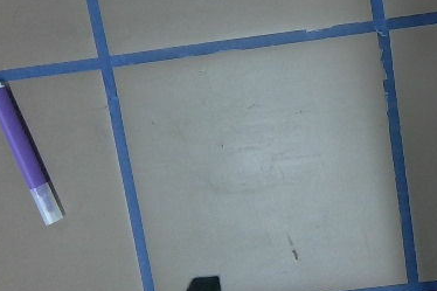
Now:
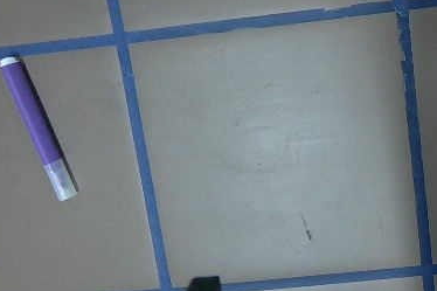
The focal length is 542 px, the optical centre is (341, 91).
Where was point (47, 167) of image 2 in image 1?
[33, 192]
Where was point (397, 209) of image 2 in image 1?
[383, 227]
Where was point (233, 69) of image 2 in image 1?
[217, 91]
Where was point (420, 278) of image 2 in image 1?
out of view
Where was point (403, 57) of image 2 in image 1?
[385, 76]
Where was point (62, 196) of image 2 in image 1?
[48, 220]
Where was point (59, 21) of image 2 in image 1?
[44, 46]
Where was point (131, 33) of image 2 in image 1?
[116, 56]
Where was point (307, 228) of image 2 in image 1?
[294, 248]
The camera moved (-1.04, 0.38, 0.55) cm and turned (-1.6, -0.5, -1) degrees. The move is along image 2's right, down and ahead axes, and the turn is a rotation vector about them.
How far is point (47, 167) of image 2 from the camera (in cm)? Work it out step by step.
In image 1: (33, 192)
Lens distortion: small
Without the rotation = (33, 192) rotated by (1.6, 0.5, 1) degrees = (39, 171)
Parallax in x = 39 - 47 = -8 px, too small to triangulate
Estimated depth: about 47.9 cm
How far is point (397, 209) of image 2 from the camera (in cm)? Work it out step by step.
In image 1: (383, 227)
Lens distortion: small
Without the rotation = (383, 227) rotated by (1.6, 0.5, 1) degrees = (385, 212)
Parallax in x = 385 - 397 = -12 px
Pixels from centre = 385 - 341 = 44 px
Depth = (focal length * move right - pixels from centre * move ahead) / parallax = (542 * (-1.04) - 44 * 0.55) / (-12) = (-563.68 - 24.2) / (-12) = -587.88 / (-12) = 49.0 cm
